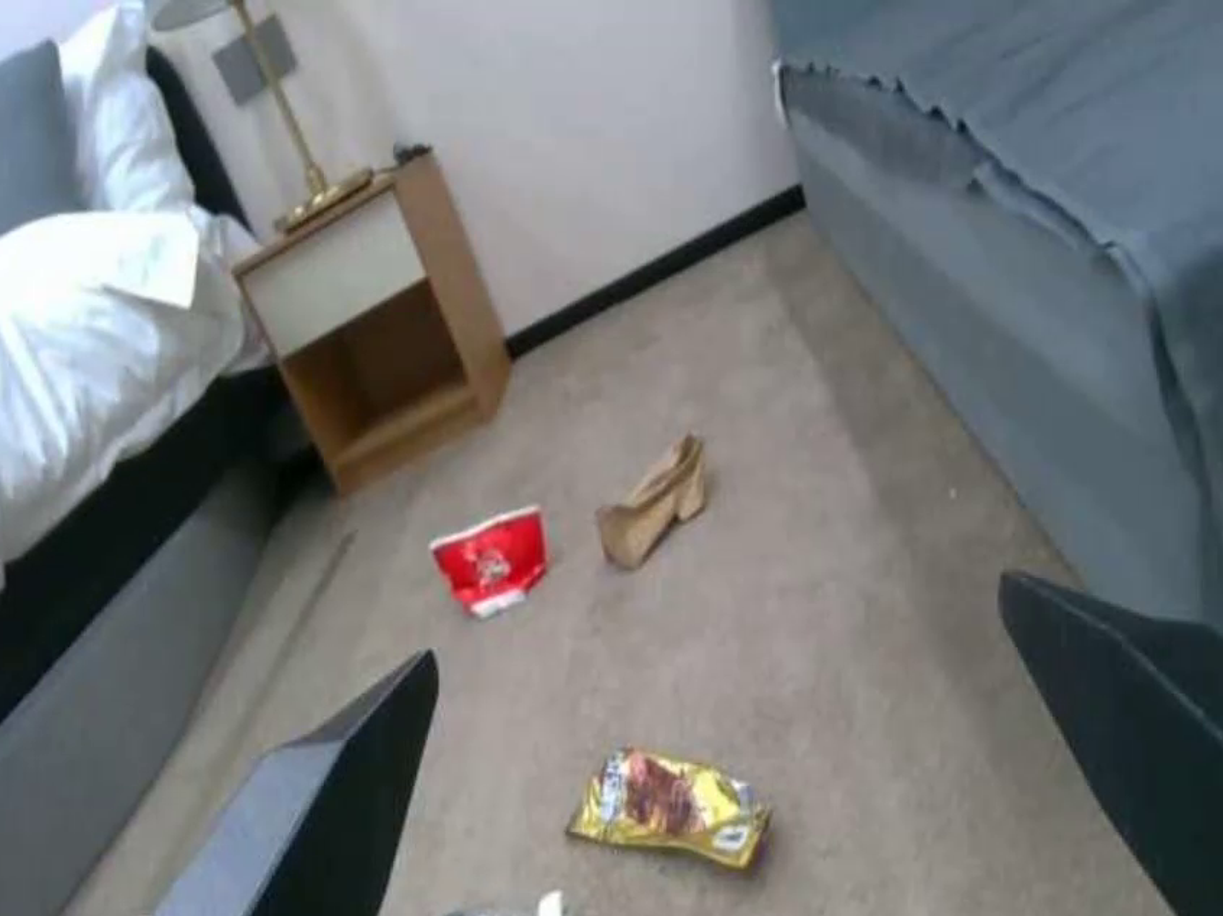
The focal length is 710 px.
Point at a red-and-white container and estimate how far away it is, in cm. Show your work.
Location: (490, 561)
Endpoints: (452, 582), (543, 546)
Apparent size = √((543 − 452)² + (582 − 546)²) = 98 px
Physical size ≈ 13.7 cm
Distance = focal length × physical size ÷ apparent size = 710 × 13.7 ÷ 98 = 99.3 cm
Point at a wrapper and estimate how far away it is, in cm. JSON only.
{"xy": [649, 799], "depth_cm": 63.0}
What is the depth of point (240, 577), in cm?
143.5
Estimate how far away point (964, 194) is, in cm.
55.0
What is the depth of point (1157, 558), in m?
0.429
